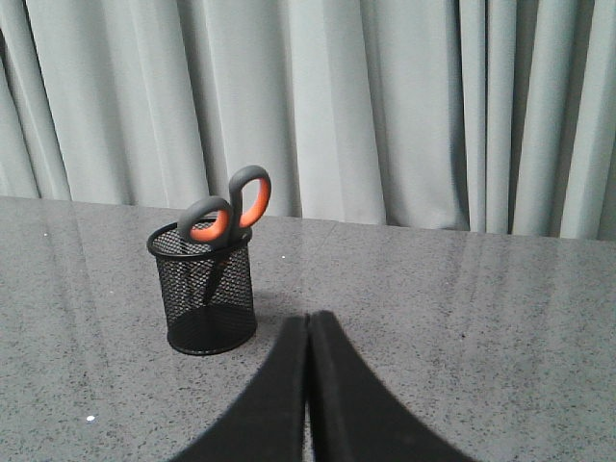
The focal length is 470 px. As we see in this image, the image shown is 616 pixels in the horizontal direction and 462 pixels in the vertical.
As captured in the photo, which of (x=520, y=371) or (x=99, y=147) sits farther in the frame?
(x=99, y=147)

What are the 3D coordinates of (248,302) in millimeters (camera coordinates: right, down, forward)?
(-57, 74, 426)

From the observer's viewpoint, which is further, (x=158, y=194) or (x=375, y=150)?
(x=158, y=194)

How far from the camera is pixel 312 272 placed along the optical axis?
54.5 centimetres

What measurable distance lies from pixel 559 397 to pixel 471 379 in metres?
0.061

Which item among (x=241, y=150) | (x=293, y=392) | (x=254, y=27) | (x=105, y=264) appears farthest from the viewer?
(x=241, y=150)

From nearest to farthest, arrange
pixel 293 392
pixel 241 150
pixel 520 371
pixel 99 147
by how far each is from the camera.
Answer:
pixel 293 392 → pixel 520 371 → pixel 241 150 → pixel 99 147

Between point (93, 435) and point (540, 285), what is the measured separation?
43.3cm

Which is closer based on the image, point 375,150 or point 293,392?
point 293,392

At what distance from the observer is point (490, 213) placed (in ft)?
2.110

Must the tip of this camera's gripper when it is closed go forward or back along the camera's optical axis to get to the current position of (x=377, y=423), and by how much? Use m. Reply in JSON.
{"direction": "back", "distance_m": 0.049}

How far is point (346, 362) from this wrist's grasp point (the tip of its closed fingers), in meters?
0.031

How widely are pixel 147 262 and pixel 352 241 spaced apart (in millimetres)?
262

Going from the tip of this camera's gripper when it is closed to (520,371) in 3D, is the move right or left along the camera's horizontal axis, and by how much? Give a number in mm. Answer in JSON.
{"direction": "right", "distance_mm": 163}

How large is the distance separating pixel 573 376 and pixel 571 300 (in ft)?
0.404

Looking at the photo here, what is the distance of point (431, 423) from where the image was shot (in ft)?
1.077

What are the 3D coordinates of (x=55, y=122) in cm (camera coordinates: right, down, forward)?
(-42.6, -16.3, 79.0)

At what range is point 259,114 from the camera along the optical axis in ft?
2.245

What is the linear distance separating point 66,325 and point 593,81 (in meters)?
0.623

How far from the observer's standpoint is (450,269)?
1.762ft

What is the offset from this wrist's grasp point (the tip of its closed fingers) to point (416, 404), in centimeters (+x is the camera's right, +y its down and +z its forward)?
(7.5, 10.2, 22.7)

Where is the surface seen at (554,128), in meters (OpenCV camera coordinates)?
(0.305, -0.116, 0.597)

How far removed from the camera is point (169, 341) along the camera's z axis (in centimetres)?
42.4

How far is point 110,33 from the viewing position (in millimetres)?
743

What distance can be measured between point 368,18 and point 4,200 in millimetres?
706

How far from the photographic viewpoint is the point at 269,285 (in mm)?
521

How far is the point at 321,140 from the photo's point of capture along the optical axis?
0.660 metres
